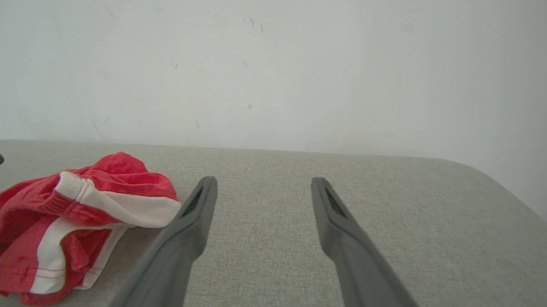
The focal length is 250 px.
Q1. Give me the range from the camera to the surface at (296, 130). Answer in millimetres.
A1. 567

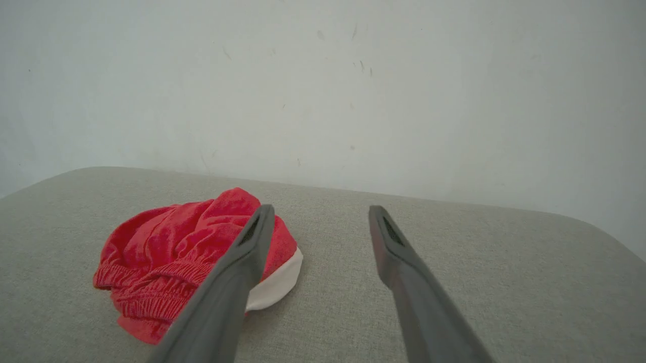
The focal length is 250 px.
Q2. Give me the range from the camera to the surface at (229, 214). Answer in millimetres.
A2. 256

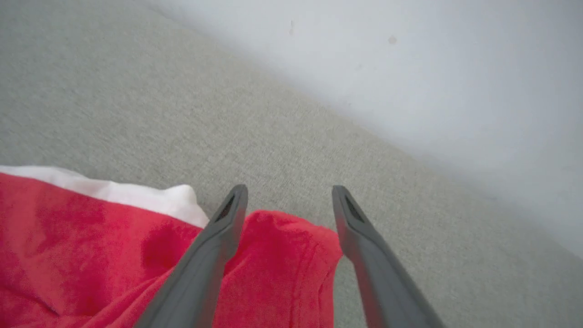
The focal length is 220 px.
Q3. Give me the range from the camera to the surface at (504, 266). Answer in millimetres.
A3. 220

